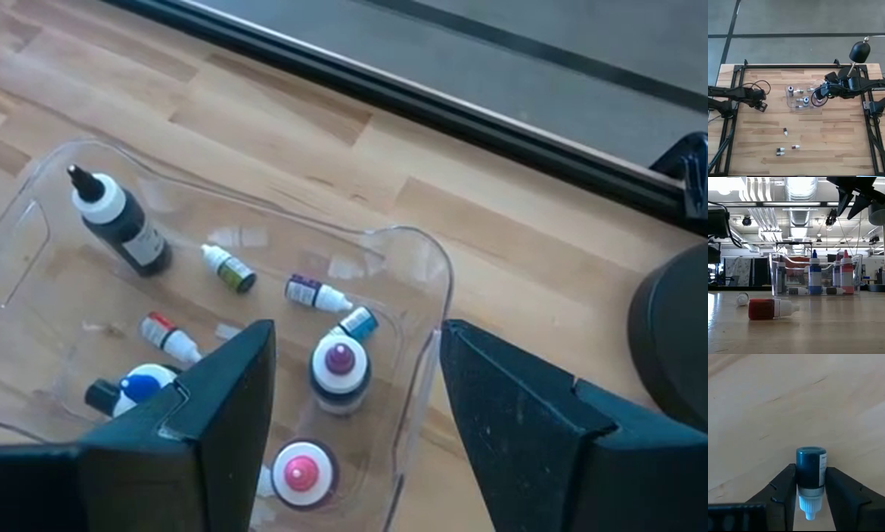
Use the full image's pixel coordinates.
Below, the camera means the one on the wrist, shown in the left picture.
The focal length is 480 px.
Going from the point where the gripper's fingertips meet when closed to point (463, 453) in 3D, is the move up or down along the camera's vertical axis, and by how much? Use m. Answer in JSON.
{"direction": "down", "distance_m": 0.106}

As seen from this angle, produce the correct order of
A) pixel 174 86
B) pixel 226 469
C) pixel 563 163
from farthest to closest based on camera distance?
1. pixel 174 86
2. pixel 563 163
3. pixel 226 469

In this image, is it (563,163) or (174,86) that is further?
(174,86)

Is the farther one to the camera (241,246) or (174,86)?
(174,86)

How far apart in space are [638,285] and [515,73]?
1371 millimetres

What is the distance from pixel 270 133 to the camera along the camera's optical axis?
16.69 inches

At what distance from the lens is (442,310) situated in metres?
0.361

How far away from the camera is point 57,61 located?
45.5 centimetres

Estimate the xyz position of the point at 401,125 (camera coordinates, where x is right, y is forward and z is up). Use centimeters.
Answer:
(4.2, 42.9, 12.5)

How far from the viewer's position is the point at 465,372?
95mm

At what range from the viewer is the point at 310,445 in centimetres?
22.6

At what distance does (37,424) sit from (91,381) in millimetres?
44

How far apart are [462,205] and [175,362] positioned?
253mm

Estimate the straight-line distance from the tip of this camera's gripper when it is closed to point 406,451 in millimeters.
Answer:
238

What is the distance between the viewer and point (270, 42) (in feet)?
1.505

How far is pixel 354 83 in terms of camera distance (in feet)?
1.433

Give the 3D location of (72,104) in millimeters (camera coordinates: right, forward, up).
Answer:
(-263, 432, 151)

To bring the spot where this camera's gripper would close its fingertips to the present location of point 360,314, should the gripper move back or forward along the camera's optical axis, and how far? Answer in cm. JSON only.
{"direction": "forward", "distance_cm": 23.3}

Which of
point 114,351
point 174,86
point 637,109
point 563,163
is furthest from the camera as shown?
point 637,109

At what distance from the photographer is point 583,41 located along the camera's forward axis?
5.306 ft

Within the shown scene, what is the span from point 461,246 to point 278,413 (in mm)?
185

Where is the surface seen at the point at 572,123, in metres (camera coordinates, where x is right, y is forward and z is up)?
(0.655, 1.482, 0.428)

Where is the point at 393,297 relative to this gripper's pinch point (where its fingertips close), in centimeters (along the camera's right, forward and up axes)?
(2.6, 25.4, -0.5)

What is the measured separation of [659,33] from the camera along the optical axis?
163.4 centimetres

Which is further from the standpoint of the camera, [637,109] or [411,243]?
[637,109]

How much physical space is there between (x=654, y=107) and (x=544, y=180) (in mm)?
1401

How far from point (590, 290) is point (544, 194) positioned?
0.282 ft
